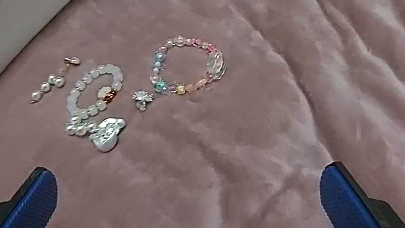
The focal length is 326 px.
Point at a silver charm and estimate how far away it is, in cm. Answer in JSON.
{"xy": [108, 135], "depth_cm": 29.9}
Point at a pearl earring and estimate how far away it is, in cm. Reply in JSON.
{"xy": [53, 82], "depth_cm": 35.3}
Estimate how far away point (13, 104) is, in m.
0.341
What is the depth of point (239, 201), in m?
0.244
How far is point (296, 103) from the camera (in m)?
0.293
